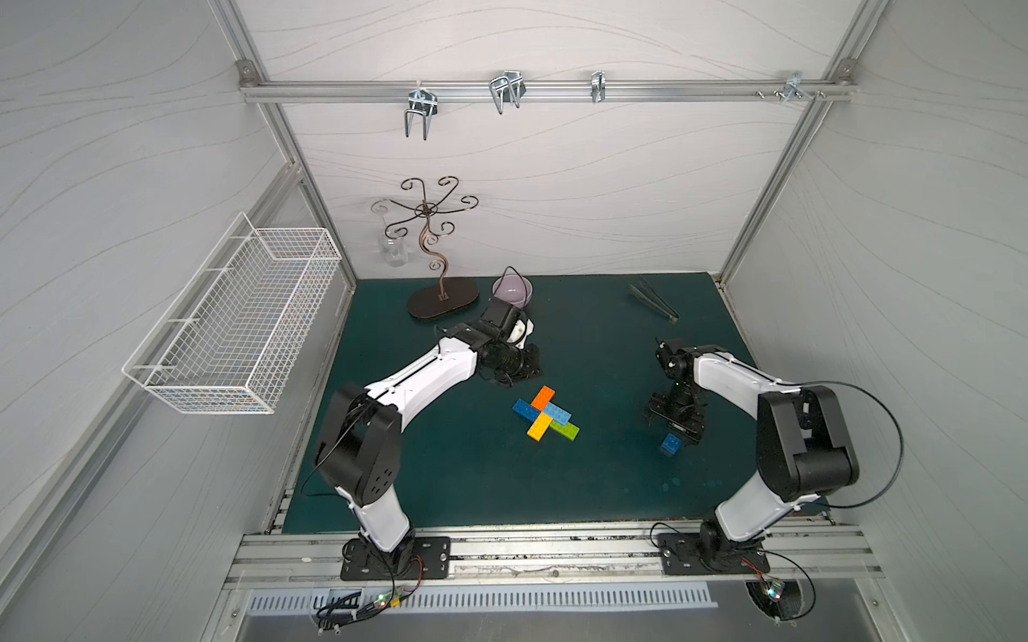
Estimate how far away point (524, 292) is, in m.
1.14
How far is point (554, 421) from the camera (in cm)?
91.9
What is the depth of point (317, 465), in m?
0.49
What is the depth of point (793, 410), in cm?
48.8
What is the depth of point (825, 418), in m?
0.49
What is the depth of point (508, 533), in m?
0.78
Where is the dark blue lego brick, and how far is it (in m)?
(521, 406), 0.944 m
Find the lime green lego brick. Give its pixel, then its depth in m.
(571, 432), 0.910 m
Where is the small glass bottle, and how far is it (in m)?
(394, 250), 0.996 m
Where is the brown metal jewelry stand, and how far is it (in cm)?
(429, 304), 114.3 cm
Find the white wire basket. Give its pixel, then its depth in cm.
(273, 287), 77.7 cm
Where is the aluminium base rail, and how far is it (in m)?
(635, 554), 0.771 m
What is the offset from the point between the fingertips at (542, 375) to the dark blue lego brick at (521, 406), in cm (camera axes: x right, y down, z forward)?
-4.8, 8.8, 7.9
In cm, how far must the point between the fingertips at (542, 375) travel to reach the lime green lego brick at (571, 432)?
16.2
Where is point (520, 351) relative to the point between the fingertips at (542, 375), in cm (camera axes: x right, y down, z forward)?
-4.8, -6.0, -7.1
